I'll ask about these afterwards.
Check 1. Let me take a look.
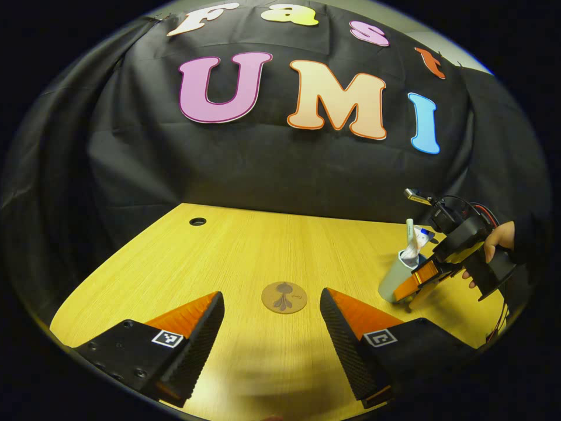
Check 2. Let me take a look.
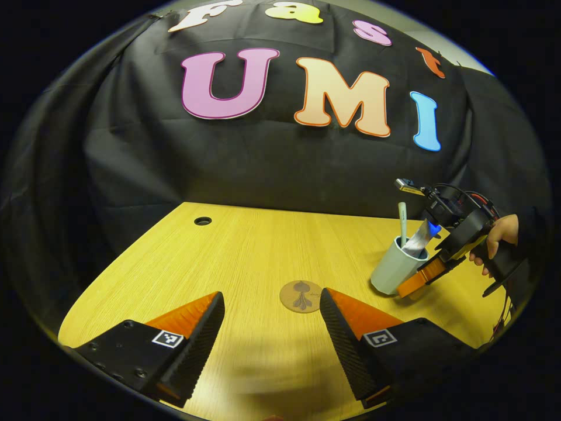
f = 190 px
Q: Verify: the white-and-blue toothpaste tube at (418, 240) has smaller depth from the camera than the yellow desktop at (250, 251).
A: Yes.
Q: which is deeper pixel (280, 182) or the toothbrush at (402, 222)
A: The farther one is pixel (280, 182).
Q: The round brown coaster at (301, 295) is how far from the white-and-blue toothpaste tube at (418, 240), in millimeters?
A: approx 243 mm
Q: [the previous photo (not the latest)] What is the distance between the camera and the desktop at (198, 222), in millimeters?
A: Roughly 543 mm from the viewpoint.
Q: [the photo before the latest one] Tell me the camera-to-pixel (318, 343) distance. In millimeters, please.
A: The depth is 214 mm.
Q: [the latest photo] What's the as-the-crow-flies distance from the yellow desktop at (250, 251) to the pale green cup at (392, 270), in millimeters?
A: Somewhere around 310 mm.
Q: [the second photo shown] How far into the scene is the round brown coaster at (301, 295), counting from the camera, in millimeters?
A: Approximately 305 mm.
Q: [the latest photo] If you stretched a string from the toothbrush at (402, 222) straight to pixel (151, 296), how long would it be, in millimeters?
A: About 485 mm apart.
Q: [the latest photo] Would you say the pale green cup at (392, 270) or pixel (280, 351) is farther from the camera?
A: The pale green cup at (392, 270), I'd say.
